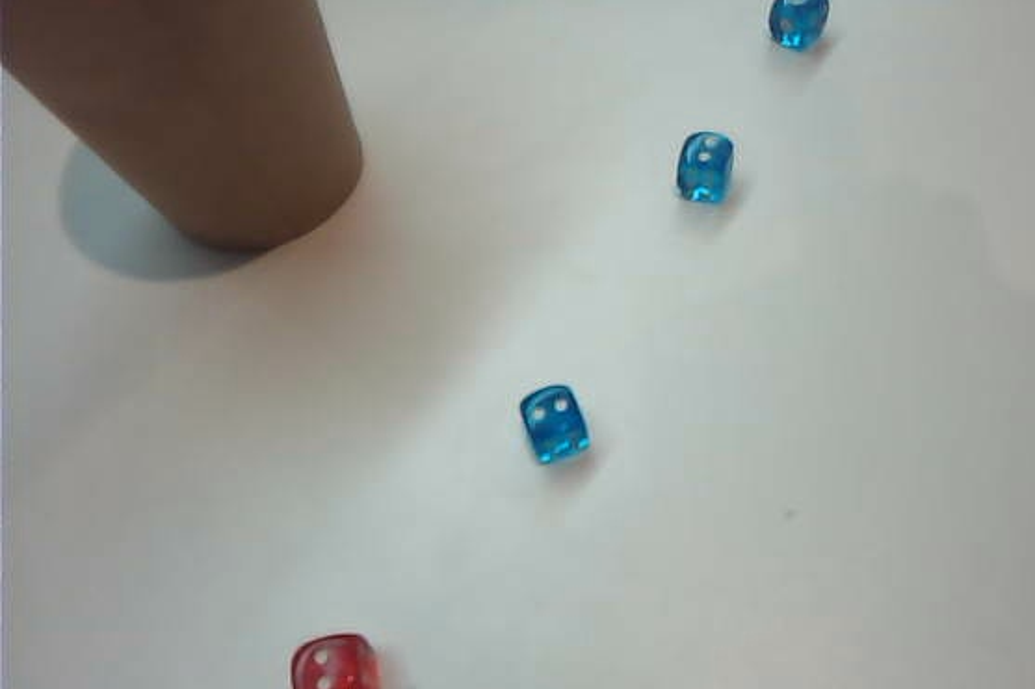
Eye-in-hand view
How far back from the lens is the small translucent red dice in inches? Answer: 5.7
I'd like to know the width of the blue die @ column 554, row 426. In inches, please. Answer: 0.4
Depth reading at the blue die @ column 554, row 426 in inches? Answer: 6.5
